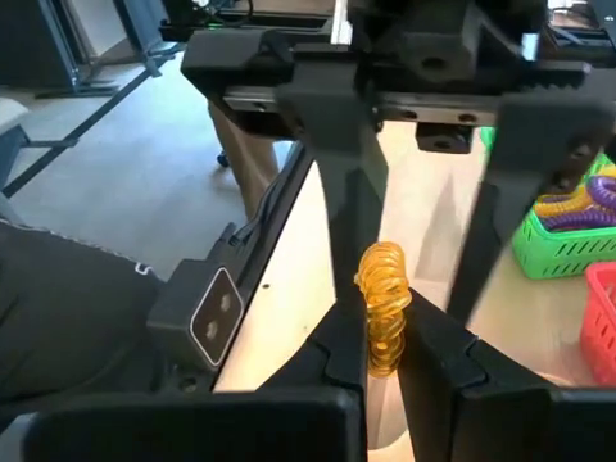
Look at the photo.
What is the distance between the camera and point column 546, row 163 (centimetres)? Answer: Roughly 11.1 centimetres from the viewpoint.
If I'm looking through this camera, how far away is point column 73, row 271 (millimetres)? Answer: About 588 millimetres from the camera.
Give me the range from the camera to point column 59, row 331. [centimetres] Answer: Depth: 55.4 centimetres.
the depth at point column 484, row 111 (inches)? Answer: Point column 484, row 111 sits about 5.3 inches away.
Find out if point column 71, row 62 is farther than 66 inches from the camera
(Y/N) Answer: Y
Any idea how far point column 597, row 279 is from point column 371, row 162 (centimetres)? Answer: roughly 14.4 centimetres
